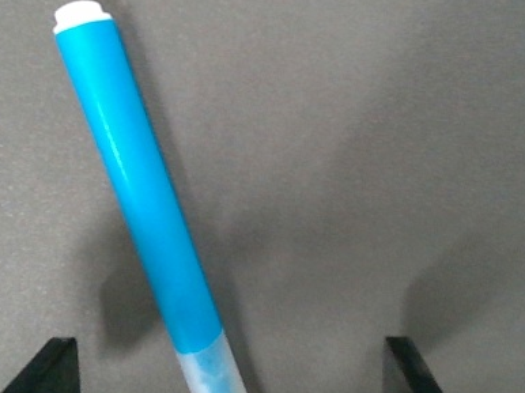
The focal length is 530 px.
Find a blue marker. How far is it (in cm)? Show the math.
Pixel: (86, 33)
Endpoints: (132, 237), (182, 220)
Apparent span = √((182 − 132)² + (237 − 220)²) = 53 px
Physical span ≈ 1.4 cm
Depth = focal length × physical span ÷ apparent span = 530 × 1.4 ÷ 53 = 14.0 cm
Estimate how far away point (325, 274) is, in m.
0.156
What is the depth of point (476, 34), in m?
0.144
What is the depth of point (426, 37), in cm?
14.4
